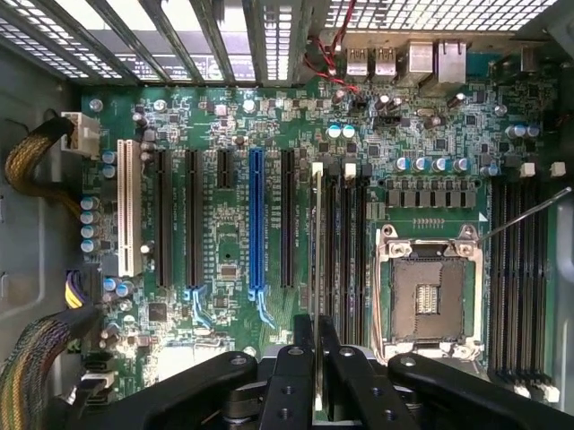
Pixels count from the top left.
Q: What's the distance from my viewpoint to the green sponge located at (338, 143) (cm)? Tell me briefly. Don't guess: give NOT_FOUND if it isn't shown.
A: NOT_FOUND
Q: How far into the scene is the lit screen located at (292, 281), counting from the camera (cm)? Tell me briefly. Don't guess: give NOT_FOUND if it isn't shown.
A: NOT_FOUND
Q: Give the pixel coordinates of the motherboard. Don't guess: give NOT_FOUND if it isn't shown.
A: (234, 233)
